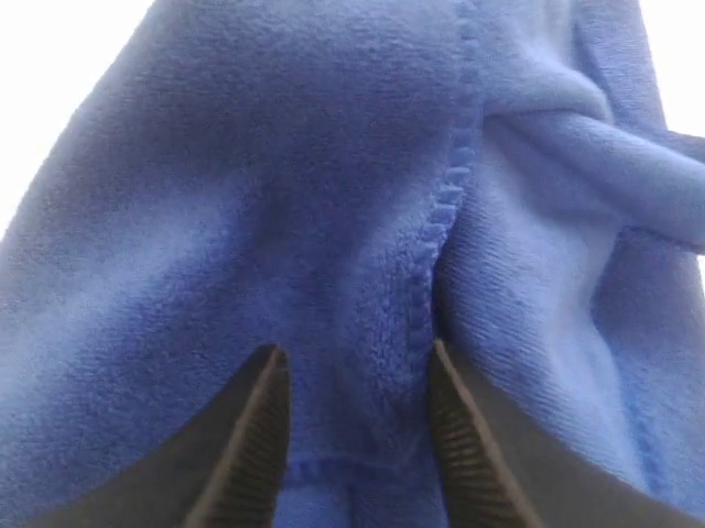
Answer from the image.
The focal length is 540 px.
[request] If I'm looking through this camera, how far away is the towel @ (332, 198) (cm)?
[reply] approximately 12.8 cm
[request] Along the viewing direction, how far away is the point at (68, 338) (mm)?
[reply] approximately 114 mm
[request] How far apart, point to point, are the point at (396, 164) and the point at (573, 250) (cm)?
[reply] approximately 5.5 cm
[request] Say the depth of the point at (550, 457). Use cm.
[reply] approximately 7.5 cm
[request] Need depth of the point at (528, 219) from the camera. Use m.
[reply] approximately 0.134 m
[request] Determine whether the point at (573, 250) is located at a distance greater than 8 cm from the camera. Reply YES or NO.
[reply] YES
